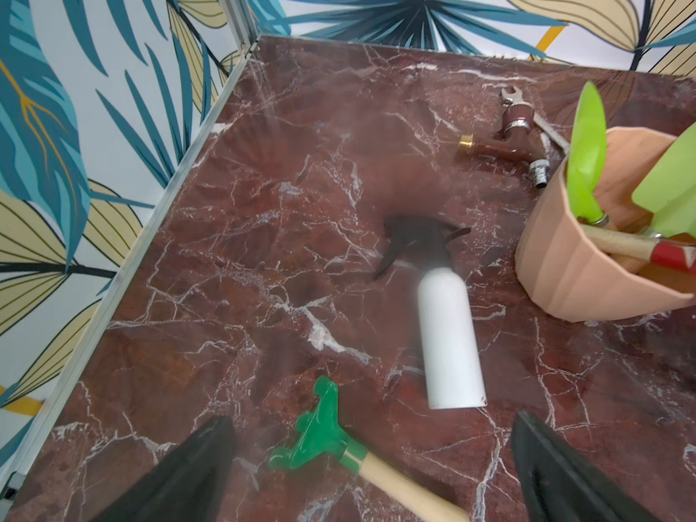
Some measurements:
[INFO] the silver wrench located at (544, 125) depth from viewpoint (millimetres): 380
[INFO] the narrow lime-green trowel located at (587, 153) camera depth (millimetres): 213
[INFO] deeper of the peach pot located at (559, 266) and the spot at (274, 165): spot at (274, 165)
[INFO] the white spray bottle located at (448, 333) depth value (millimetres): 246
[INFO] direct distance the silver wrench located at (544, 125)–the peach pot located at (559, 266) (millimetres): 260
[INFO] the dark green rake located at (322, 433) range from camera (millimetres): 258
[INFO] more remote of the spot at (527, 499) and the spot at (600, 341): spot at (600, 341)
